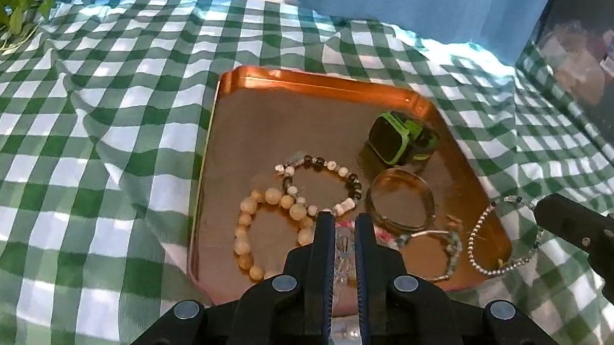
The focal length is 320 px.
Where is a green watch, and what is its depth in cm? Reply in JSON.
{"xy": [399, 139], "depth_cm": 27.7}
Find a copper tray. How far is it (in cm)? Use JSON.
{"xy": [268, 113], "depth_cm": 30.8}
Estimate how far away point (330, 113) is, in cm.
33.5
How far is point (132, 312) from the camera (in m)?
0.134
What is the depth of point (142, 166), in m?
0.213
